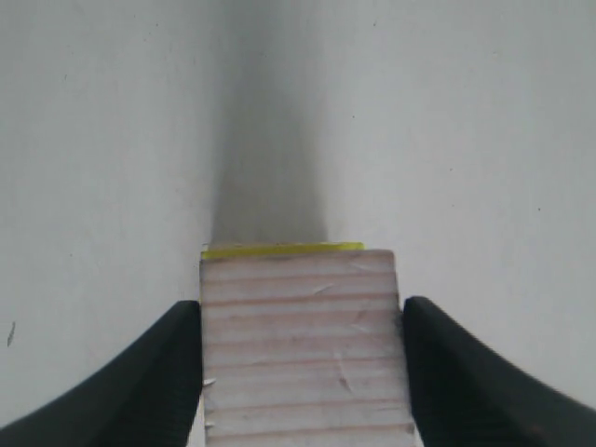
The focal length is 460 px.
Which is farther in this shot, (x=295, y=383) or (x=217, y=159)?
(x=217, y=159)

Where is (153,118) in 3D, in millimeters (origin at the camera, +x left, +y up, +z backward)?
(97, 58, -312)

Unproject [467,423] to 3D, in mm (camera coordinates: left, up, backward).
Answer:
(-30, -38, -80)

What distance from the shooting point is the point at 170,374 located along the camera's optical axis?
94 mm

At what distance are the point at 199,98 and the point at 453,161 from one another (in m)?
0.19

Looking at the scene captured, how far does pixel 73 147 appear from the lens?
0.30 m

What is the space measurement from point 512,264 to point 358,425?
0.26 m

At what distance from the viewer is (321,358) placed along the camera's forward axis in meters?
0.11

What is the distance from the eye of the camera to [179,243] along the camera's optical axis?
29.9 cm

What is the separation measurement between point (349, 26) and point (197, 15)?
0.365ft

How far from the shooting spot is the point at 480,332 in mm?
315

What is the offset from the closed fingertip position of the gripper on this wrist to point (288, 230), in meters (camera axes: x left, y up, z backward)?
(0.007, 0.016, -0.190)

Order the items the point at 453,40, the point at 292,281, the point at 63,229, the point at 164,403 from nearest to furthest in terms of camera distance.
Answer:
the point at 164,403 → the point at 292,281 → the point at 63,229 → the point at 453,40

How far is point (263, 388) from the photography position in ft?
0.35

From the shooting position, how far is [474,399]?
77mm

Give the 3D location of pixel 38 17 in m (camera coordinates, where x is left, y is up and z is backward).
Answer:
(0.174, 0.127, -0.313)

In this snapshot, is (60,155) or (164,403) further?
(60,155)

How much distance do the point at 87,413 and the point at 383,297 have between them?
69mm

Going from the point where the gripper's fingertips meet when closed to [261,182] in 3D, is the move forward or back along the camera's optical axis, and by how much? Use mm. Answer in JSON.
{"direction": "forward", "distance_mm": 194}

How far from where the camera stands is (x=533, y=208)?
338 millimetres

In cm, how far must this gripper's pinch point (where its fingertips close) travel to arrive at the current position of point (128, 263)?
20.4

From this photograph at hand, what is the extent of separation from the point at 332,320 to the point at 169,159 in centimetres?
22.6

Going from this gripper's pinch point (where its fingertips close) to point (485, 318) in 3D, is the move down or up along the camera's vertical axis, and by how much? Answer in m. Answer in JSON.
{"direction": "down", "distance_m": 0.044}

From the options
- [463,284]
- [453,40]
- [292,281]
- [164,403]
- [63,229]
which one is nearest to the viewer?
[164,403]

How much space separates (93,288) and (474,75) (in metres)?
0.31

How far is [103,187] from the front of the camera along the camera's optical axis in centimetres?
30.0
